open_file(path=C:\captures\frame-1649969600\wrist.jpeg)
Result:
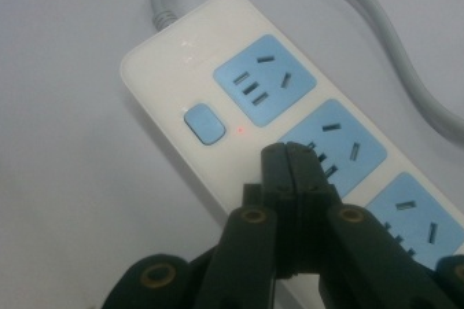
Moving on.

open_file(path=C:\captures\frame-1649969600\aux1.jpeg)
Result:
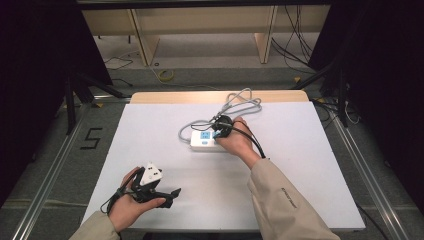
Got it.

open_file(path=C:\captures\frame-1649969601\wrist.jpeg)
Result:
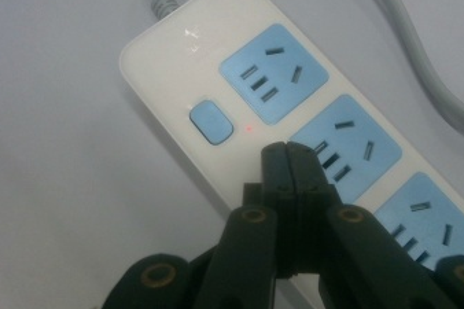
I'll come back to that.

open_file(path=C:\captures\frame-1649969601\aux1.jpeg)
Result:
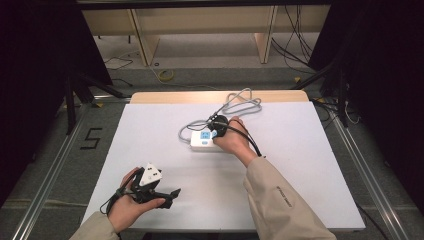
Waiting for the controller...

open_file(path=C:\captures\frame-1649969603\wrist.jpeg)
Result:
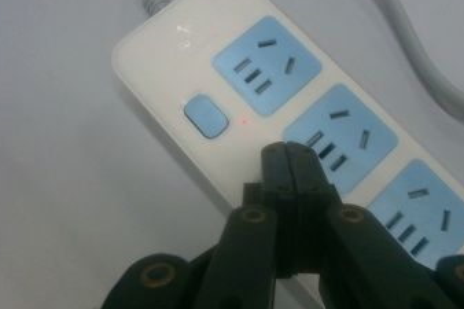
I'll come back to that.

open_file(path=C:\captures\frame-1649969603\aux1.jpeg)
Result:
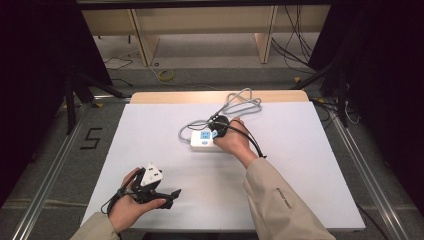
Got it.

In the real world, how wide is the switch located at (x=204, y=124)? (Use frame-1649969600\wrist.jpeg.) I'd estimate 0.4 inches.
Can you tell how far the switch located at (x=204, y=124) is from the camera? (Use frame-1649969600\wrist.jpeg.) Maybe 4.9 inches.
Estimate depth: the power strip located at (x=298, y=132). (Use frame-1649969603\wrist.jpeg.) Around 4.6 inches.
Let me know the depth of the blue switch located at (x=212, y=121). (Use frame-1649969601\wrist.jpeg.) About 4.6 inches.
